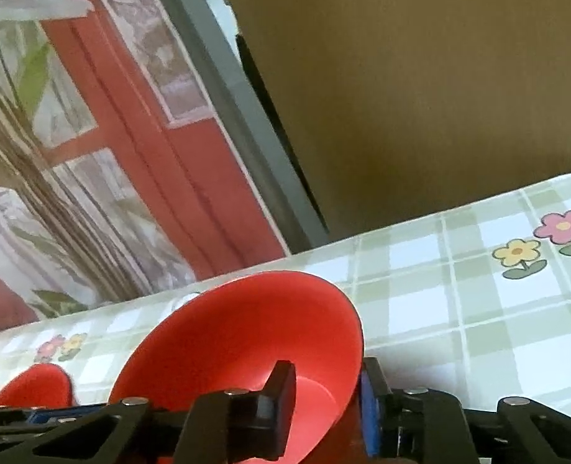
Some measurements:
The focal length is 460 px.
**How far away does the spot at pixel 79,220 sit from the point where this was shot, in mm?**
About 458mm from the camera.

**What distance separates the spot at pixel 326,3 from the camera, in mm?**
Roughly 352mm.

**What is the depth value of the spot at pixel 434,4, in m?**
About 0.315m.

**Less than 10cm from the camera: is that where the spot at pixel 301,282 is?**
no

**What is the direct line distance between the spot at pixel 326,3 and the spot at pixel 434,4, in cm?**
About 8.9cm apart.

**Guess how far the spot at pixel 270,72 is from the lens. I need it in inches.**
Looks like 16.2in.

